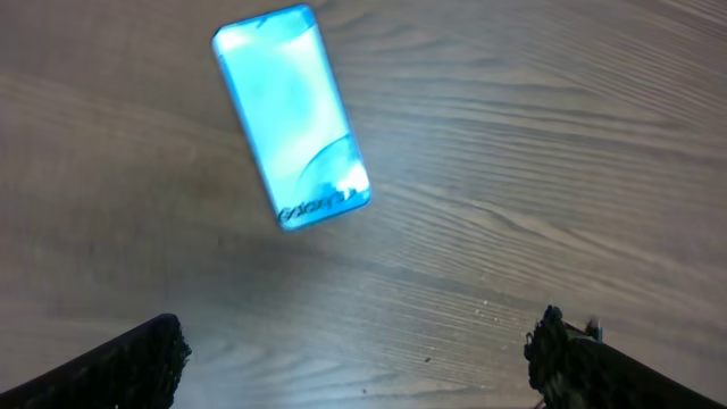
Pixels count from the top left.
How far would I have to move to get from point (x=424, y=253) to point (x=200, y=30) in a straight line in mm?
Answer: 244 mm
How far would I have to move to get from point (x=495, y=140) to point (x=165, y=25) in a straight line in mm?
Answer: 269 mm
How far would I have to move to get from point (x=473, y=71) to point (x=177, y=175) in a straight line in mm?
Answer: 247 mm
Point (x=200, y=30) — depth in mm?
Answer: 268 mm
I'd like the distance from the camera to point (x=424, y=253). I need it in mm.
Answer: 312 mm
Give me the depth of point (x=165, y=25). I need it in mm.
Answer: 264 mm
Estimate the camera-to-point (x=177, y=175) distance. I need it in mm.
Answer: 275 mm
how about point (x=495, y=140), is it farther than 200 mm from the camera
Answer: yes
